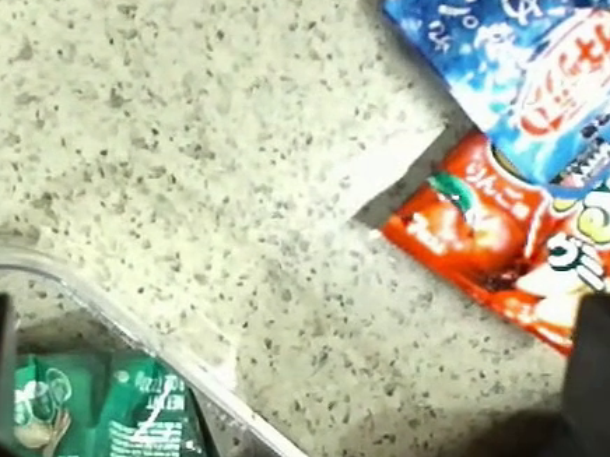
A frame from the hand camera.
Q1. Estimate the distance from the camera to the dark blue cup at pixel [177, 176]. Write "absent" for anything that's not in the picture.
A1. absent

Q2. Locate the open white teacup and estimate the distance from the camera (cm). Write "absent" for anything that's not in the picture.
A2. absent

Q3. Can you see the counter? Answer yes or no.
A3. yes

